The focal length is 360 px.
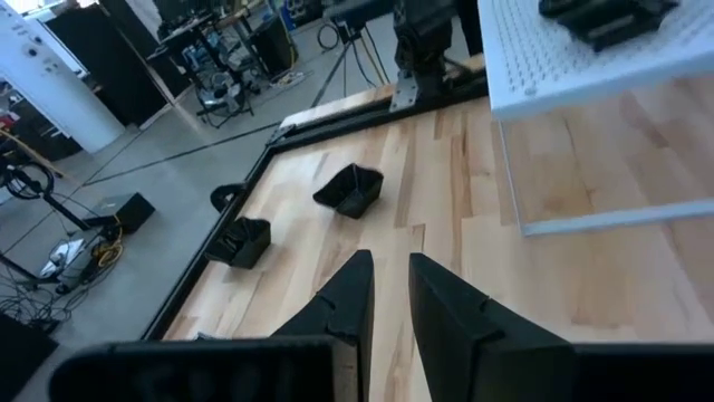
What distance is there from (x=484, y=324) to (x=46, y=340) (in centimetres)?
300.3

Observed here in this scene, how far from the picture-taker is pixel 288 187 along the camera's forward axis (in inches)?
26.00

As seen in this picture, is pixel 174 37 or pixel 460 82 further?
pixel 174 37

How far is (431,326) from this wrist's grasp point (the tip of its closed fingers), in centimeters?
2.9

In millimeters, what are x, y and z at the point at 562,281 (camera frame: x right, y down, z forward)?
(182, 70, 322)

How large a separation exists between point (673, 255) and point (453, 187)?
0.768ft

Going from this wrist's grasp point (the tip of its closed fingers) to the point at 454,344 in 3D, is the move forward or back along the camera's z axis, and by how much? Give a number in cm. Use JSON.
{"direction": "back", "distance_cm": 4.1}

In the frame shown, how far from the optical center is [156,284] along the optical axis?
2.257 meters

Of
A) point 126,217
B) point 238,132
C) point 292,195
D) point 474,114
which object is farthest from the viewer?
point 238,132

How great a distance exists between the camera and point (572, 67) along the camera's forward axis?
0.285 meters

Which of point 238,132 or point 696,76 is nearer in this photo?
point 696,76

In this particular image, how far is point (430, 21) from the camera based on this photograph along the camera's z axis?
1.814 feet

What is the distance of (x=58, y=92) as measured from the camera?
14.707 ft

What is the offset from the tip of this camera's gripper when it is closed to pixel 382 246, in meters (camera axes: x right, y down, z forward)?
(0.017, 0.033, 0.340)

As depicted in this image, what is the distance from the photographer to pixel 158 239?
8.853 ft

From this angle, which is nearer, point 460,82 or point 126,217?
point 460,82

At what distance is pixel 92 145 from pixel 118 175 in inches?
50.15

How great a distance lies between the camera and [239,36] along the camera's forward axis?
4138mm

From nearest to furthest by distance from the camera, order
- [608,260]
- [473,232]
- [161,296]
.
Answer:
[608,260] → [473,232] → [161,296]

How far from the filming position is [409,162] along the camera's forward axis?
55.8 cm

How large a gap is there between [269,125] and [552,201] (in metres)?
3.347

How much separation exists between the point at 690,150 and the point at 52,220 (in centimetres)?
478.8

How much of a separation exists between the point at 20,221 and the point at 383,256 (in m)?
5.103

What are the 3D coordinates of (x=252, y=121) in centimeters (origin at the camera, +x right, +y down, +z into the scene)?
(-112.1, -86.6, 376.7)

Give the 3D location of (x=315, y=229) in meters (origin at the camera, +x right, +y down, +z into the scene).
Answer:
(-0.066, 0.037, 0.532)

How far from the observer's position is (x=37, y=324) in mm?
2347

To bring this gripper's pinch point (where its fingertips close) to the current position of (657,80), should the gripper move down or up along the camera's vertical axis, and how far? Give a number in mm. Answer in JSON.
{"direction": "up", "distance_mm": 105}
